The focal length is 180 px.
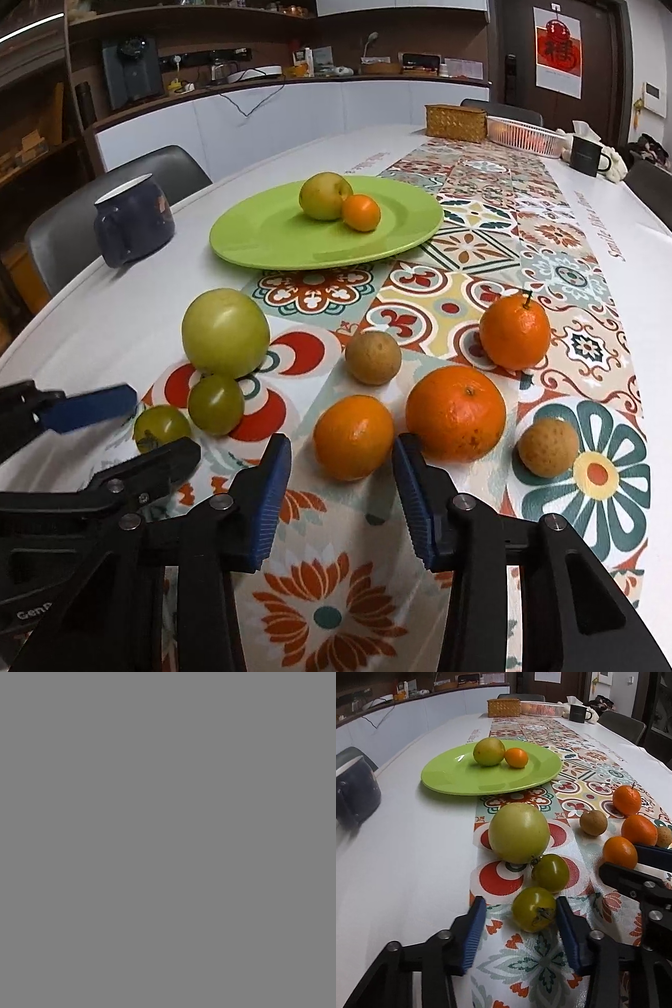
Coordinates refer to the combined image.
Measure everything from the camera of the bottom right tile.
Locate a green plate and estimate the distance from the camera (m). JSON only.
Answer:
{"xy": [462, 777], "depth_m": 0.257}

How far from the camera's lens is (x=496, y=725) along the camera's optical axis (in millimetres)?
567

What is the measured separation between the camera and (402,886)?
0.461 feet

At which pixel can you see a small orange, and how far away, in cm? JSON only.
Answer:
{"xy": [515, 757], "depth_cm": 25.2}

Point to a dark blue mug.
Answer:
(352,792)

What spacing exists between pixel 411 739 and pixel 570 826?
1677mm

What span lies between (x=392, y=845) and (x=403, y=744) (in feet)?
4.761

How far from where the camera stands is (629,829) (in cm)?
14.2

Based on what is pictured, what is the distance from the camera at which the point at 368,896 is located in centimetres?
13.3

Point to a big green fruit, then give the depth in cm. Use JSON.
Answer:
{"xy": [519, 832], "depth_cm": 12.8}

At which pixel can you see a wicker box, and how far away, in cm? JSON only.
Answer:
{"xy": [503, 707], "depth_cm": 71.4}

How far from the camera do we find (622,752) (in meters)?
0.408

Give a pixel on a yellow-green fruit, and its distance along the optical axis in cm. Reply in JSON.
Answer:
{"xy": [489, 751], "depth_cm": 24.9}

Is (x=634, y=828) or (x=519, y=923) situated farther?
(x=634, y=828)

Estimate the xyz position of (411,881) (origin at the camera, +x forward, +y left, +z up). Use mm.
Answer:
(144, 83, -35)

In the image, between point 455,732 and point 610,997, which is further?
point 455,732

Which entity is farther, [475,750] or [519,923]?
[475,750]

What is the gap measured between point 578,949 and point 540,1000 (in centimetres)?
5.3

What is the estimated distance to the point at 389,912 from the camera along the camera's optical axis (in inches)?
4.84

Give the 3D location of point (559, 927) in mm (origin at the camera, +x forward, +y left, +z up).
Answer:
(95, -32, -52)

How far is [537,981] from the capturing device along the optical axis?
8.7 centimetres

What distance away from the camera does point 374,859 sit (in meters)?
0.163

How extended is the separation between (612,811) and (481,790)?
163 mm
